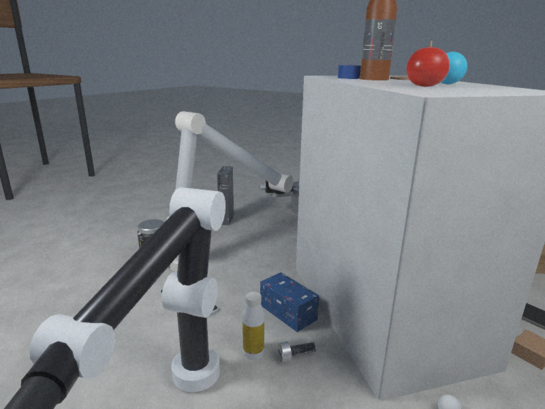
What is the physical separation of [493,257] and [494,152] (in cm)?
18.4

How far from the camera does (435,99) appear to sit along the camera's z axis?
503mm

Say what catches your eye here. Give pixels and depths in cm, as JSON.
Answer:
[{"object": "box", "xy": [227, 191], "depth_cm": 133.0}, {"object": "bolt", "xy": [293, 350], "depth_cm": 77.2}, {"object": "bottle", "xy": [253, 327], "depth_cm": 74.9}]

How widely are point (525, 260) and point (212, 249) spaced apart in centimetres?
82.7

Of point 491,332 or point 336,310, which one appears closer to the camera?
point 491,332

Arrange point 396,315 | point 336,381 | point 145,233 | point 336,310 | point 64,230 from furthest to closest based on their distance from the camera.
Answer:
point 64,230
point 145,233
point 336,310
point 336,381
point 396,315

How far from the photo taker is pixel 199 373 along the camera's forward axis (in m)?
0.700

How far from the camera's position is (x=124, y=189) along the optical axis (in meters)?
1.718

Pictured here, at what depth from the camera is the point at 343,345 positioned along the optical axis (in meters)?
0.821

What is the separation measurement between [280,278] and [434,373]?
381mm

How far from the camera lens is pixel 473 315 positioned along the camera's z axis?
0.676 meters

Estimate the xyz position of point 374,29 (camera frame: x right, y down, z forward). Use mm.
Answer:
(203, -349, 774)

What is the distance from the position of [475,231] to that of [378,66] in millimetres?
389

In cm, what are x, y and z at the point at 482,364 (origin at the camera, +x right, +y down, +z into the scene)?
(39.8, 30.2, 73.4)

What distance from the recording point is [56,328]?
487 millimetres

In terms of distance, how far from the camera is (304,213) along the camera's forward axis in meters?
0.990

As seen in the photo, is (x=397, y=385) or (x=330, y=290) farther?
(x=330, y=290)

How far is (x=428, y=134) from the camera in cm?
51.9
